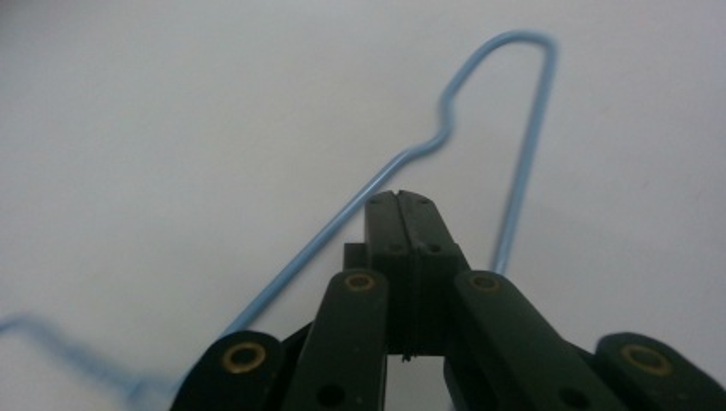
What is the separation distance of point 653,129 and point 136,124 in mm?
235

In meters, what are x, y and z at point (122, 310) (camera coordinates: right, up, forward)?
(-0.101, -0.045, 0.156)

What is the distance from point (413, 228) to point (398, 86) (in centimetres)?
10.8

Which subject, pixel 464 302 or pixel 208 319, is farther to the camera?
pixel 208 319

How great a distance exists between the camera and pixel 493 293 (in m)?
0.068

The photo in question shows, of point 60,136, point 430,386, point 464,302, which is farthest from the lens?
point 60,136

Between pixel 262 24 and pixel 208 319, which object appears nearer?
pixel 208 319

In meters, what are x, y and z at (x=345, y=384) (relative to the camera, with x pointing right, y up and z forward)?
(-0.002, -0.023, 0.047)

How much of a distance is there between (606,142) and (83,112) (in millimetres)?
250

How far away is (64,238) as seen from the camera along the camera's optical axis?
17.0cm

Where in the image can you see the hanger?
(315, 245)

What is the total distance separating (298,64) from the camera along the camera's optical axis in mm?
184

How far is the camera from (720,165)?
0.145 metres

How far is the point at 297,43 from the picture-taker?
0.188 metres

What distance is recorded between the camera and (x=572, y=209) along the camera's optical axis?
14.7 cm

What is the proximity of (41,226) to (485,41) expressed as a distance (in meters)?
0.226

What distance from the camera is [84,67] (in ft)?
0.655

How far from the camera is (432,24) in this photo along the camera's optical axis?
0.181 m
